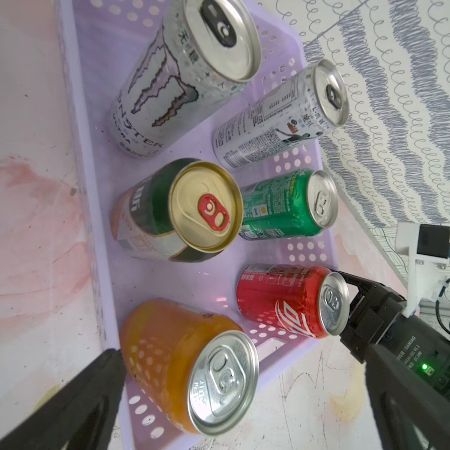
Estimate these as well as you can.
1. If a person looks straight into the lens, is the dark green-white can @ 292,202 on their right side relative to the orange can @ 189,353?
No
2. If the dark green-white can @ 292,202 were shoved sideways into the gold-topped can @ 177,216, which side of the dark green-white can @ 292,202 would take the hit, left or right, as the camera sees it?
Left
